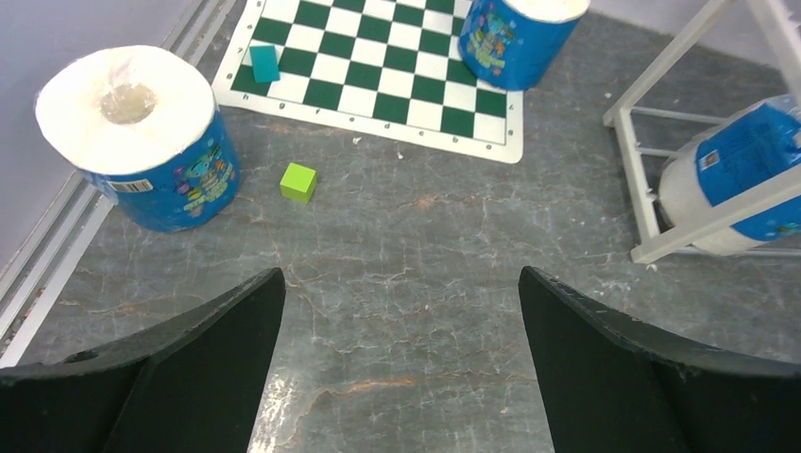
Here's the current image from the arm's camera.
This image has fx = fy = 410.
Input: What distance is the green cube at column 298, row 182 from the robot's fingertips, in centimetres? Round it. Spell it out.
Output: Twenty-four centimetres
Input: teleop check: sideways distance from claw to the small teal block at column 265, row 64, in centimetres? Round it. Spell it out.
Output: Fourteen centimetres to the left
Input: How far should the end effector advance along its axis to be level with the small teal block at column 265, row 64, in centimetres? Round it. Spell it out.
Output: Thirty-two centimetres
